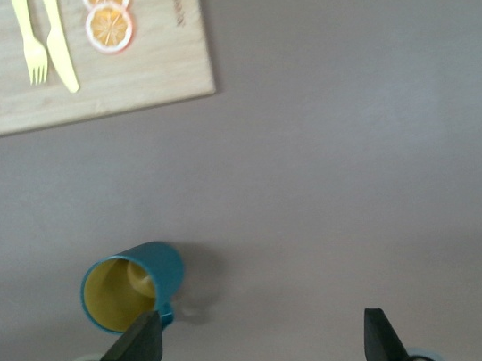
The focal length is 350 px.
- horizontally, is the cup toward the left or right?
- left
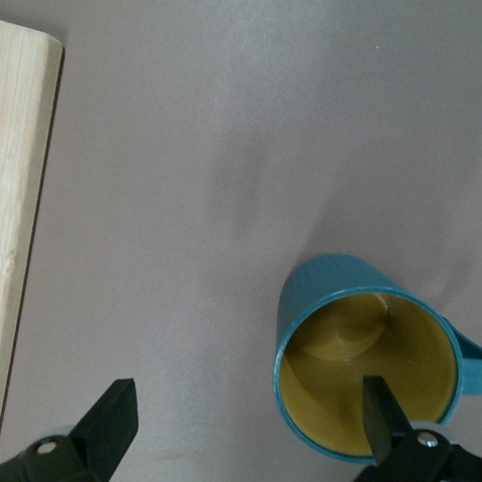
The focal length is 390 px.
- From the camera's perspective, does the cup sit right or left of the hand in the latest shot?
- right
